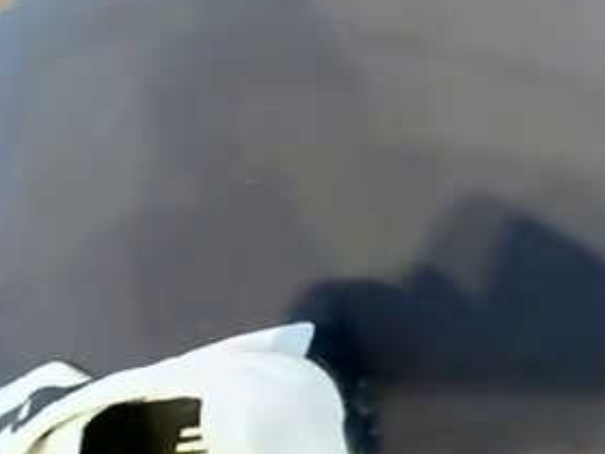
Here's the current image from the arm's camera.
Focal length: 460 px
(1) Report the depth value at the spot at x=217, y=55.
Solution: About 26.7 cm from the camera.
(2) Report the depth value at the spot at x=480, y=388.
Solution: About 19.4 cm from the camera.
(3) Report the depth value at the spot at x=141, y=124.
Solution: About 26.6 cm from the camera.
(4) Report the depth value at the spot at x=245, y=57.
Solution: About 26.2 cm from the camera.
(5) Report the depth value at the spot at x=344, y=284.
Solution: About 21.9 cm from the camera.
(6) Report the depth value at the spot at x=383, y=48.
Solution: About 24.7 cm from the camera.
